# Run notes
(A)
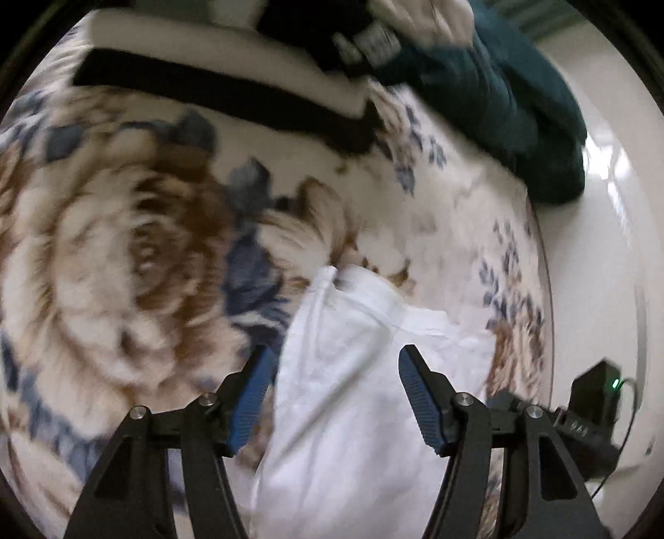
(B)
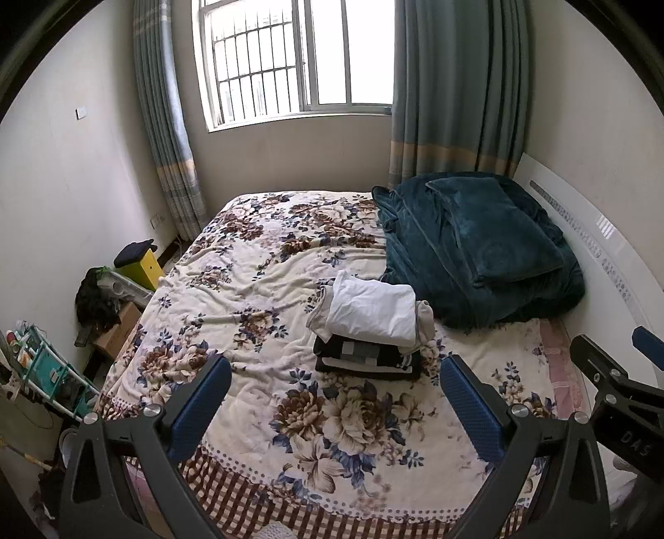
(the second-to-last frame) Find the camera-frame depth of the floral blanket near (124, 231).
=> 108 millimeters or so.
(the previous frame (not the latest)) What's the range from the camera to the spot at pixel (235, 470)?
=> I'd say 112 millimeters.
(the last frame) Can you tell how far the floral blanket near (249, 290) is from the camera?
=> Looks like 968 millimeters.
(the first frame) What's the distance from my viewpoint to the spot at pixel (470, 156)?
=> Maybe 378 millimeters.
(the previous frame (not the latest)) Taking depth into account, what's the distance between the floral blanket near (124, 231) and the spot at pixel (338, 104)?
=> I get 232 millimeters.
